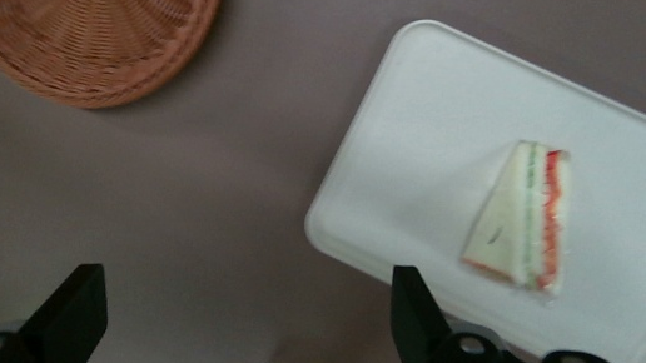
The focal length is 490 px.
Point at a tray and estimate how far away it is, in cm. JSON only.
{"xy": [423, 123], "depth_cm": 49.2}
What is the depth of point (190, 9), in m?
0.486
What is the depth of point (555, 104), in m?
0.469
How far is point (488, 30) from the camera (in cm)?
46.9
